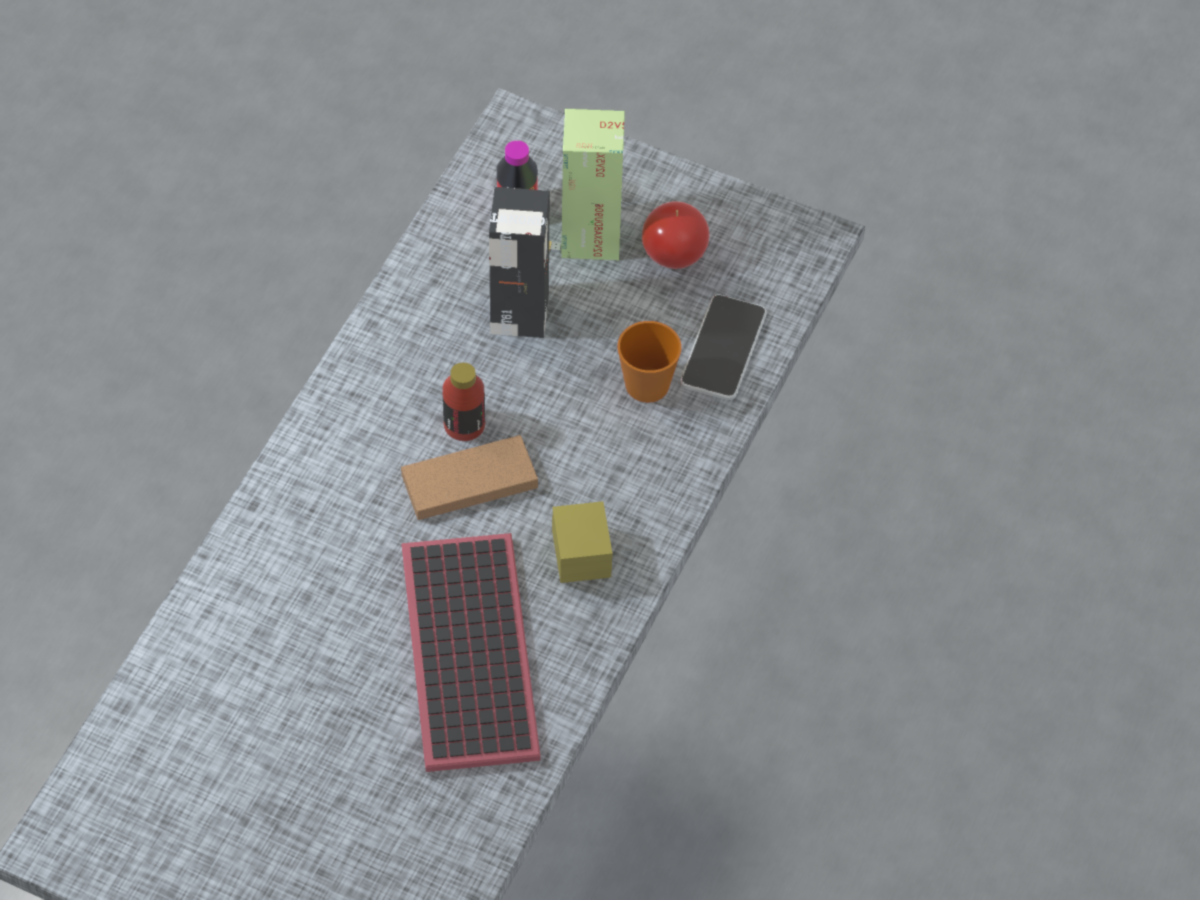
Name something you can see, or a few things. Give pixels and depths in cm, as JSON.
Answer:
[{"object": "box", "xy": [592, 184], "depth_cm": 387.5}]

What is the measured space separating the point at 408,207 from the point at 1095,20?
120.6 cm

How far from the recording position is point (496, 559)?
372.4 cm

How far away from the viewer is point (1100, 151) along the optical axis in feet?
16.909

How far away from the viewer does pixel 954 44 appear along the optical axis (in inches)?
207.79

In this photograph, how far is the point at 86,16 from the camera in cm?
527.6

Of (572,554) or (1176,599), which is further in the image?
(1176,599)

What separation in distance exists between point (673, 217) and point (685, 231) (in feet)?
0.078

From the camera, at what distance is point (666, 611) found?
4.646 m

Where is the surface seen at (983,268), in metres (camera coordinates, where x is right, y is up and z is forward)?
(0.604, 0.286, 5.014)

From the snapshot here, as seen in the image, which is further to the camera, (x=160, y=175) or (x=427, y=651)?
(x=160, y=175)

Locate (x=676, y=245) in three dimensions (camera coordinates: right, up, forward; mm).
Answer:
(95, 253, 3934)

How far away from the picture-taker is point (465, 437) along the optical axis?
3831 millimetres

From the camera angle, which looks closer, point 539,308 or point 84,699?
point 539,308

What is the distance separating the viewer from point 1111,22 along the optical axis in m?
5.312

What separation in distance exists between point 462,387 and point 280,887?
64.3 cm

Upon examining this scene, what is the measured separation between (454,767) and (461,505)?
35.2 cm

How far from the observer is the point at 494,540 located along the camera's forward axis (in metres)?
3.739
